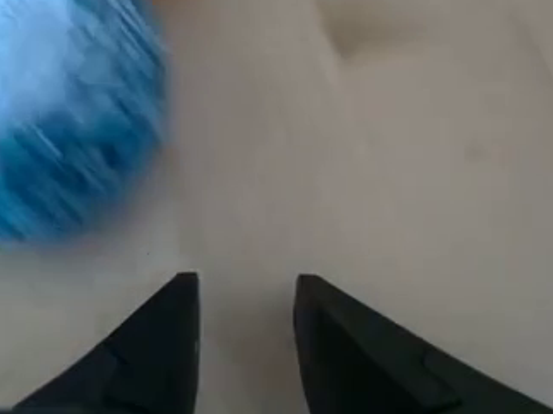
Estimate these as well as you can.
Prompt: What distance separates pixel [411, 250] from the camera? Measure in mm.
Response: It's about 126 millimeters away.

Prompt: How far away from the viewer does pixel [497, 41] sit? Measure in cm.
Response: Approximately 14.2 centimeters.

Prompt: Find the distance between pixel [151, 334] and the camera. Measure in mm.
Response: It's about 76 millimeters away.

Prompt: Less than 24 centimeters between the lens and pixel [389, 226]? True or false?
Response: True.

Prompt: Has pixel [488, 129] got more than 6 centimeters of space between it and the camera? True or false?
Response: True.

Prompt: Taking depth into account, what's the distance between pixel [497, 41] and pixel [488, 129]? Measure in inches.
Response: The distance is about 0.9 inches.

